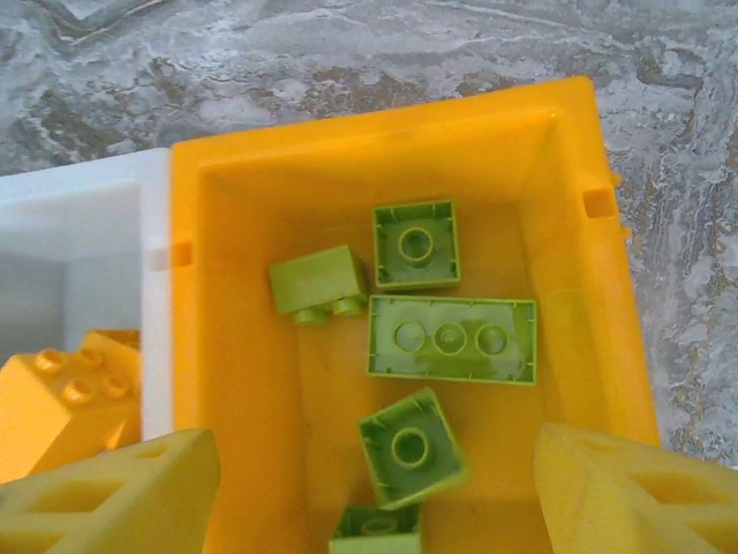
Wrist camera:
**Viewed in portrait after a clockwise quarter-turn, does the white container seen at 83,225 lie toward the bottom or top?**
top

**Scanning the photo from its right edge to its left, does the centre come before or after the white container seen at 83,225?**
before

